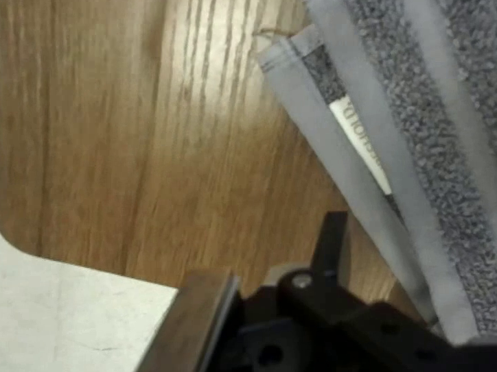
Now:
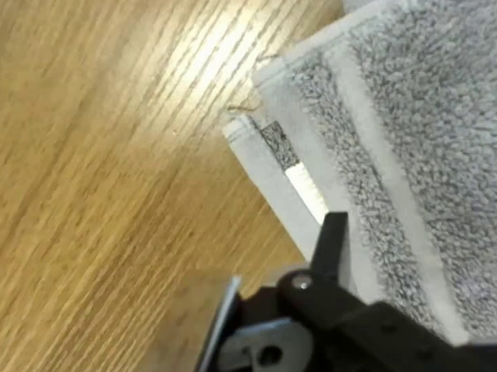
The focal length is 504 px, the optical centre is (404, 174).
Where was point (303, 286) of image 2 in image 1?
on the gripper
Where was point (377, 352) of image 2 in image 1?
on the gripper
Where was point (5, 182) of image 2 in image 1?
out of view
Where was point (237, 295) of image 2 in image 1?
on the gripper
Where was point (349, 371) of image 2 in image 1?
on the gripper
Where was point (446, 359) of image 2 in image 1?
on the gripper
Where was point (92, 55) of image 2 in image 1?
out of view
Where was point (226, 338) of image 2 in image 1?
on the gripper
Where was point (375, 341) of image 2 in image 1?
on the gripper
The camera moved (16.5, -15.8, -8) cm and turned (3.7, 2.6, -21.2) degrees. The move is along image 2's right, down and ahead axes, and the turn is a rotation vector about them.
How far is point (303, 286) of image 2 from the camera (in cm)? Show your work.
In image 1: it moves with the camera, so can't triangulate
Estimated depth ~ 11.1 cm
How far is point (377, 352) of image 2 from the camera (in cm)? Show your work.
In image 1: it moves with the camera, so can't triangulate
Estimated depth ~ 8.4 cm
